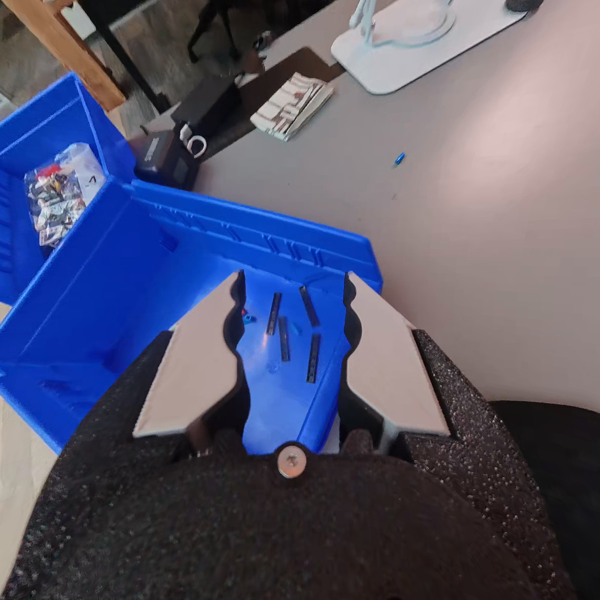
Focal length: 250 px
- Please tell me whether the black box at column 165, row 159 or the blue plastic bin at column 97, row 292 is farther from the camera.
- That's the black box.
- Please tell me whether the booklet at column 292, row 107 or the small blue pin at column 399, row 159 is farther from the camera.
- That's the booklet.
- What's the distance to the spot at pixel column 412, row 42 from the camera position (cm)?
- 35.2 centimetres, roughly.
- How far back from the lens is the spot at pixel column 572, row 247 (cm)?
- Estimated at 22.7 centimetres.
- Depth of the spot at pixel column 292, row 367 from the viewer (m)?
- 0.254 metres, roughly.
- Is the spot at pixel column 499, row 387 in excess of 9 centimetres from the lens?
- Yes
